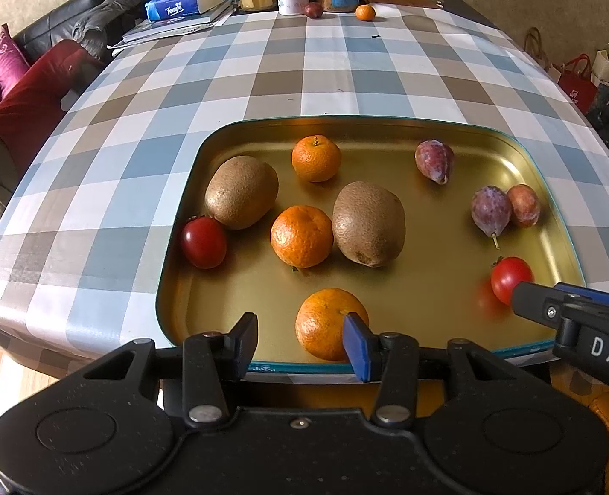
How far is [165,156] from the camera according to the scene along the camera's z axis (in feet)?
1.01

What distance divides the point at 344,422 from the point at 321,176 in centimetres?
22.0

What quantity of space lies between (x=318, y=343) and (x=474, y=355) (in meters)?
0.10

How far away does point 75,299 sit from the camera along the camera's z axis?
22.4cm

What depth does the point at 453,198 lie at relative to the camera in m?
0.26

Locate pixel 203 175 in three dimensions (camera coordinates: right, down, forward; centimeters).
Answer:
(-8.8, -6.3, 26.5)

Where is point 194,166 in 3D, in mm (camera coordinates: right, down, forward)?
(-90, -67, 245)

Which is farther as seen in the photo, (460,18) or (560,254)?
(460,18)

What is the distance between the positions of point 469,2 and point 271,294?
196.7 cm

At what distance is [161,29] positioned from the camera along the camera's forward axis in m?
0.54

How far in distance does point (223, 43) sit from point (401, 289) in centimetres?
50.5

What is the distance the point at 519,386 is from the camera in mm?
61

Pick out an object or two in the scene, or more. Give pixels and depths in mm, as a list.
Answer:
- mandarin [326,322]: 173 mm
- gold tray [551,209]: 210 mm

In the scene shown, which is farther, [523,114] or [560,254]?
[523,114]

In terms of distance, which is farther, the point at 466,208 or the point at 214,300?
the point at 466,208

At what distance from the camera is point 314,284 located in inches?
8.76

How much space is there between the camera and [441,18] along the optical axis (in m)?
0.50

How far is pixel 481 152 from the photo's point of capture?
0.911ft
